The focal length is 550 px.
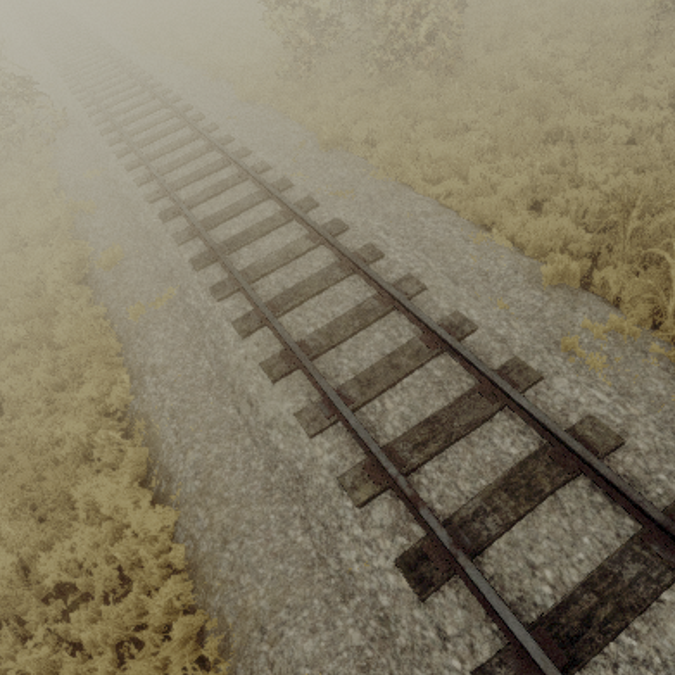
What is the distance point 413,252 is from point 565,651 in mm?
5338

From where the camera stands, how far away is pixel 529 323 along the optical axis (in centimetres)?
710

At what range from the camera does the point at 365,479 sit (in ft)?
19.6

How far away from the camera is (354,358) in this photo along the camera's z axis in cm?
718

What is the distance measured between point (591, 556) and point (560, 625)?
67 centimetres

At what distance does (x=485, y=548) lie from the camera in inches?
208

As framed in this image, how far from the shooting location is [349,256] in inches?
324

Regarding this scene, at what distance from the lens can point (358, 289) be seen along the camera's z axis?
8.04m

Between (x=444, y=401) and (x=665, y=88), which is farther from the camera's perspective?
(x=665, y=88)

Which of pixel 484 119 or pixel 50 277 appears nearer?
pixel 50 277

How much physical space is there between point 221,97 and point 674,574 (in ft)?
48.7

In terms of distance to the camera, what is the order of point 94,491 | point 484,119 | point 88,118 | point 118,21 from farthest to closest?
point 118,21, point 88,118, point 484,119, point 94,491

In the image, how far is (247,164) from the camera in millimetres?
11542

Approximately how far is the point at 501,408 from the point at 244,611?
3.31m

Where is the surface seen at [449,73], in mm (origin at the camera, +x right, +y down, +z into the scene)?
(2713, -6437, 12848)

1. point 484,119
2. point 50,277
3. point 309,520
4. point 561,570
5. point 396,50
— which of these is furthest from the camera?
point 396,50

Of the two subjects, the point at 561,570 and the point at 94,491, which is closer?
the point at 561,570

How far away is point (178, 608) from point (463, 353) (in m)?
4.13

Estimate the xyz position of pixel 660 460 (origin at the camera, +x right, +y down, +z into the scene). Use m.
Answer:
(3.03, 1.12, 5.47)

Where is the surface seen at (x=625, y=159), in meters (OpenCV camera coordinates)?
(4.78, -2.99, 9.05)

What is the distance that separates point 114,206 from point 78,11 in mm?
26783

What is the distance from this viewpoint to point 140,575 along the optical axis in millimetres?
6335

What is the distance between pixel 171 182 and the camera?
11.7 metres
